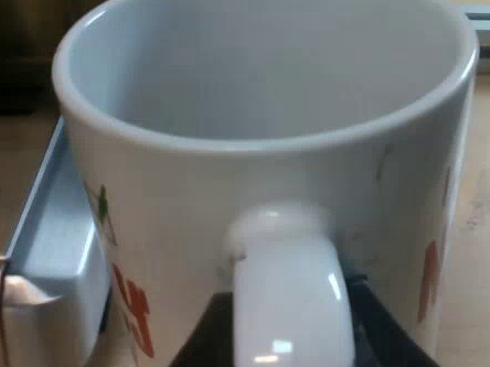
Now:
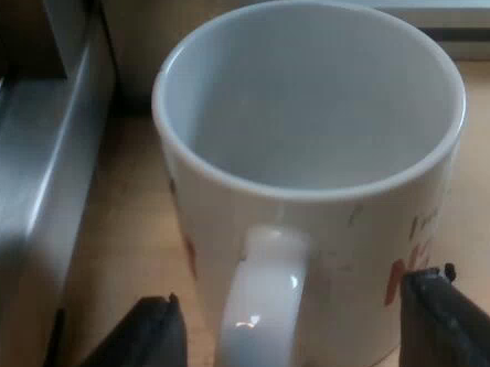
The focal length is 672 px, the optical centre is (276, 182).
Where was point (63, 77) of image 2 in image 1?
hidden
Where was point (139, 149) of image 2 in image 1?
hidden
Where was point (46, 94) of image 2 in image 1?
hidden
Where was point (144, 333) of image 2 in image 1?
on the gripper
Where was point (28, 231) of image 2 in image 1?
hidden
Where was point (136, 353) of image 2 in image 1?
on the gripper
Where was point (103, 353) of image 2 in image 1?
on the gripper
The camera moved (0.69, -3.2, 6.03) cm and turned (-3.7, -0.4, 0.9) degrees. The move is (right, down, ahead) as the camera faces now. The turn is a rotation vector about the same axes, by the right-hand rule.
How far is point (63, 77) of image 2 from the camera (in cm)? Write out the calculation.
Match in image 1: hidden, so can't triangulate
Depth ≈ 24.3 cm
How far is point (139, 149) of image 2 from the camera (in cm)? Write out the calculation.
Match in image 1: hidden, so can't triangulate
Depth ≈ 29.3 cm
